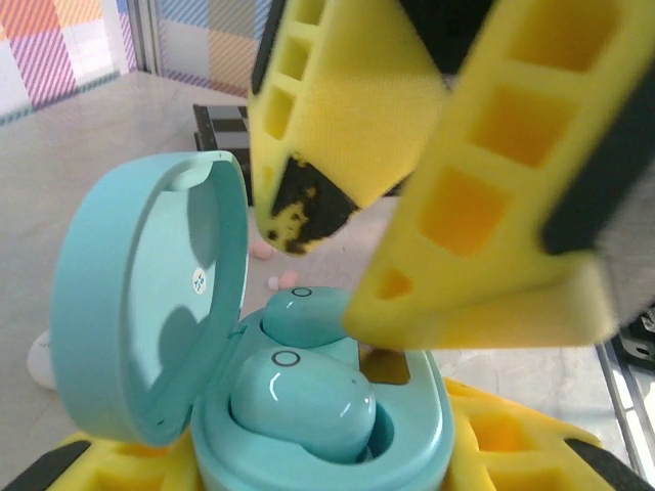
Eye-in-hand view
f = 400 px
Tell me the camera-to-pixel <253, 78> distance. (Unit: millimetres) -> 94 mm
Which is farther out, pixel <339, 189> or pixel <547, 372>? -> pixel <547, 372>
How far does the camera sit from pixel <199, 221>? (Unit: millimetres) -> 79 mm
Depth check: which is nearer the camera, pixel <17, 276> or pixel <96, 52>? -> pixel <17, 276>
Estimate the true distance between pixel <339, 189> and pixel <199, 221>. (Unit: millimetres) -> 32 mm
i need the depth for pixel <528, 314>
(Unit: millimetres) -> 48 mm
